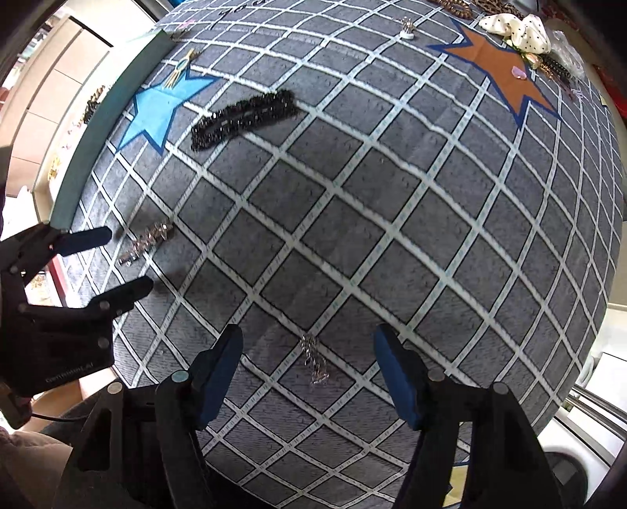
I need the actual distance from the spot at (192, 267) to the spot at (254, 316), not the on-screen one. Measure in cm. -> 5.5 cm
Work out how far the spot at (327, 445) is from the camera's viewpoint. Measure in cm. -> 13.4 cm
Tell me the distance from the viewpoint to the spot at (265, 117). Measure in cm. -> 13.7 cm
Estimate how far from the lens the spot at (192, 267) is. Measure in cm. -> 15.0 cm
